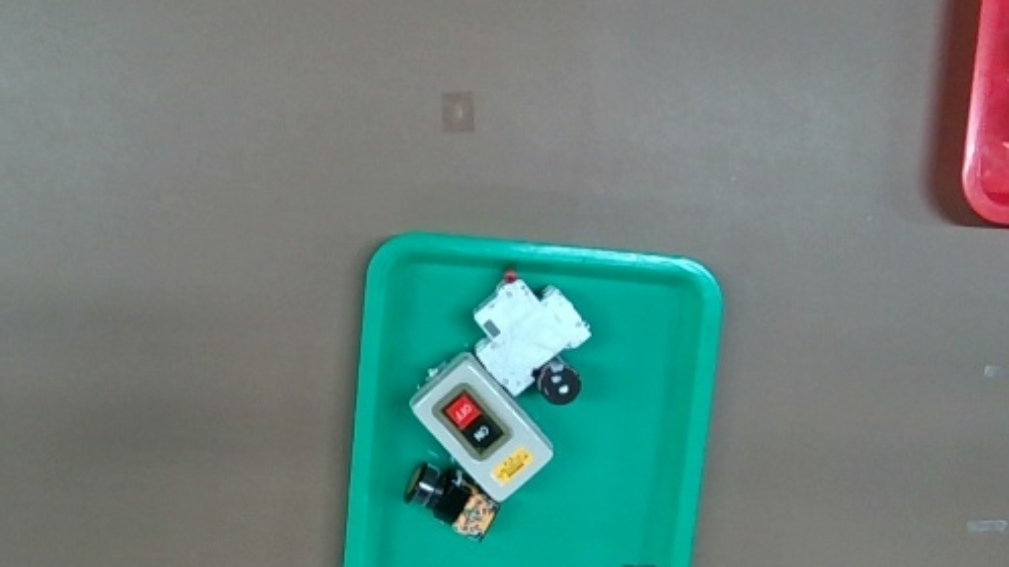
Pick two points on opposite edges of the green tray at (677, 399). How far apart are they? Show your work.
True size: about 26.4 cm
Edges: (352, 441), (701, 474)
Size in pixels = sqrt((701 - 352)^2 + (474 - 441)^2) = 351 px
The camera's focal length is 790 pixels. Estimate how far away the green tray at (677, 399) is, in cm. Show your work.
Depth = focal length * true size / size in pixels = 790 * 26.4 / 351 = 59.4 cm
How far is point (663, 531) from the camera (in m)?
0.610
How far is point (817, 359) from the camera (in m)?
0.614
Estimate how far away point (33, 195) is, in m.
0.591
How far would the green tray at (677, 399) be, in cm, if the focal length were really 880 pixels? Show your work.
Depth = focal length * true size / size in pixels = 880 * 26.4 / 351 = 66.2 cm
